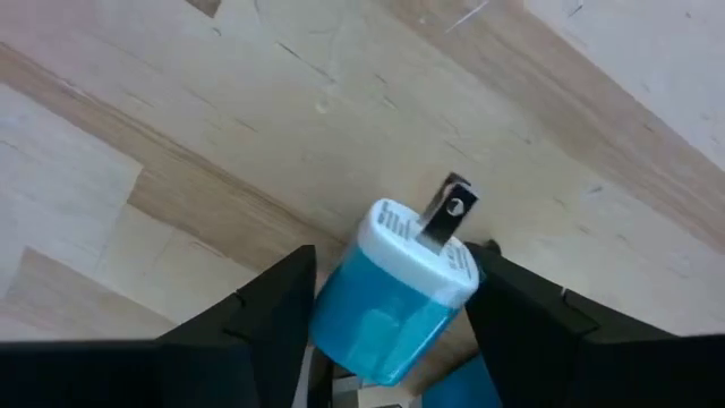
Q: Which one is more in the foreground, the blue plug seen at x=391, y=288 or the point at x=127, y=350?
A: point at x=127, y=350
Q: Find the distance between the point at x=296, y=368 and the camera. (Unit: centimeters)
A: 8.5
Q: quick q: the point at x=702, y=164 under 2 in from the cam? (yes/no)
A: No
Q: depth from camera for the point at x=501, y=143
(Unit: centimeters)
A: 9.7
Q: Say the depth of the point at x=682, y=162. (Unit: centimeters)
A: 9.7
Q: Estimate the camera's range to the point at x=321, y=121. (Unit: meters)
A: 0.096
